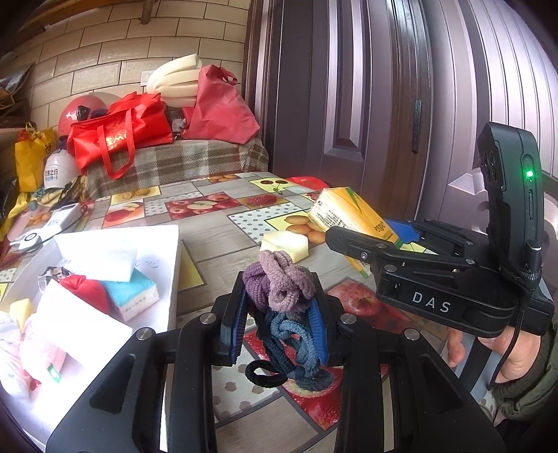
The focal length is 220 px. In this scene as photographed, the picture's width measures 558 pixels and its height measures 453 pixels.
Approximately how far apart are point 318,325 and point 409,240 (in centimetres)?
12.7

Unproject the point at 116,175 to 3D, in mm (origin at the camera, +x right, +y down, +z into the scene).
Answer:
(-540, -179, 563)

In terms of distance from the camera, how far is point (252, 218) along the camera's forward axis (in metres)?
0.41

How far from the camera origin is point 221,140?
0.73 metres

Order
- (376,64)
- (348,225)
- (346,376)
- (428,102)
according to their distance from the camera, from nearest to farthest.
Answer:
1. (346,376)
2. (348,225)
3. (428,102)
4. (376,64)

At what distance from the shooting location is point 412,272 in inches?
3.45

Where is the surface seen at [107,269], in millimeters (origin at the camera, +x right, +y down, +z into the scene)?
(-164, 40, 160)

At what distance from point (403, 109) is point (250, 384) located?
62.2 cm

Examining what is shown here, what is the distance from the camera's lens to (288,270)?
0.09 meters

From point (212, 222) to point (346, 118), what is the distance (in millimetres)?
664

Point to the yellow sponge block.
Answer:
(285, 245)

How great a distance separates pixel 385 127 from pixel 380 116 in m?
0.04

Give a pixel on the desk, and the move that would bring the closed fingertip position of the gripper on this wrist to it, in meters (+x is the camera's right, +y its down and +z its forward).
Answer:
(216, 258), offset (-0.083, 0.008, 0.159)

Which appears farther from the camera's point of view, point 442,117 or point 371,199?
point 371,199

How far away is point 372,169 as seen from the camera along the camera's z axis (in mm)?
680

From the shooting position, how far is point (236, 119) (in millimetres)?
710

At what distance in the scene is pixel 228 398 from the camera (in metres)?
0.12

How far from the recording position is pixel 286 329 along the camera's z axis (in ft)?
0.29

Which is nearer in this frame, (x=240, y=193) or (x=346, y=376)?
(x=346, y=376)
